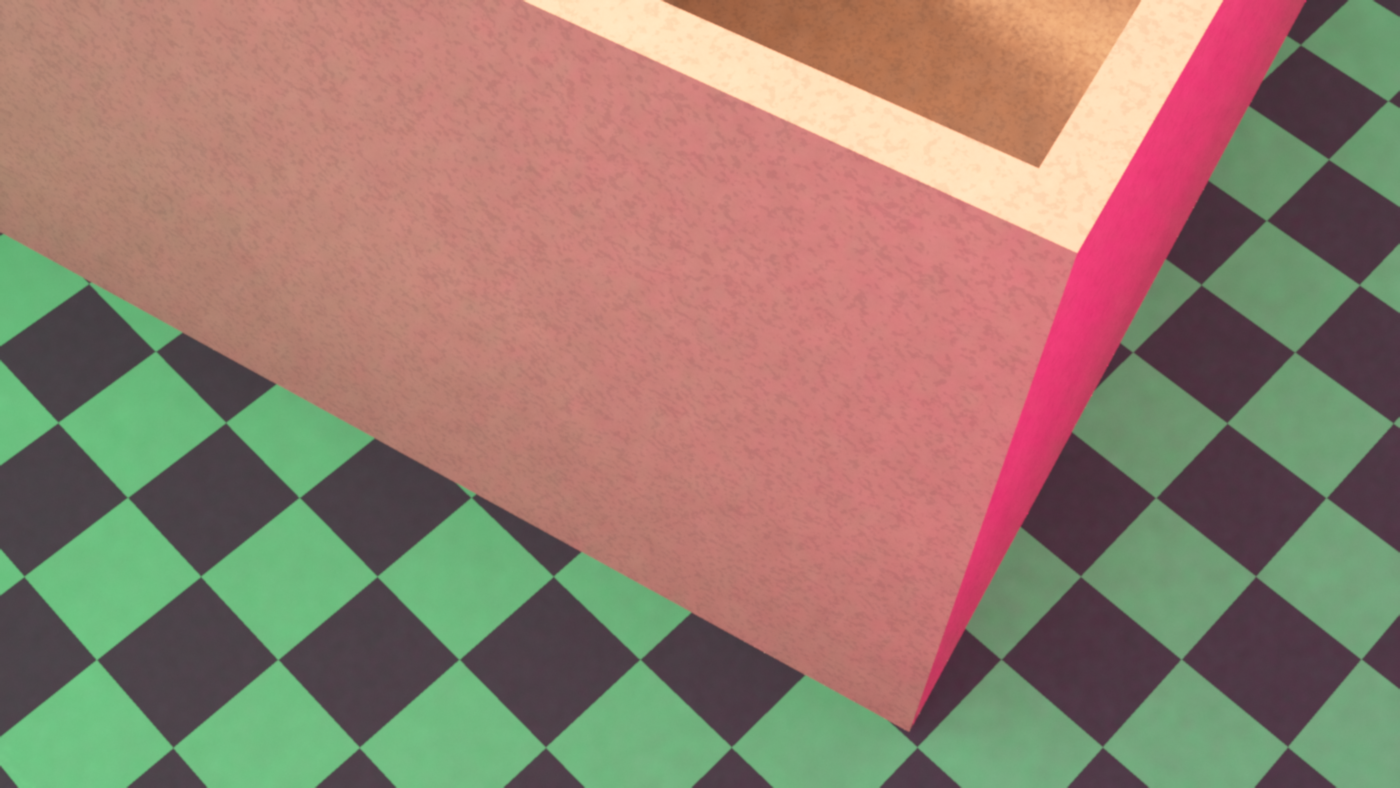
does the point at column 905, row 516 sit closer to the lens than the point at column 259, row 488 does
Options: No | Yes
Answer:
Yes
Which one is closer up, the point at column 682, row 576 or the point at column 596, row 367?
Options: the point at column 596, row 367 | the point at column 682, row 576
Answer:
the point at column 596, row 367
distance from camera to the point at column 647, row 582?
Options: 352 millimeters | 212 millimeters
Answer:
352 millimeters
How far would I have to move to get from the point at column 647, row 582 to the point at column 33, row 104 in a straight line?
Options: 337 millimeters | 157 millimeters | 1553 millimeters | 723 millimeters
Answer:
157 millimeters
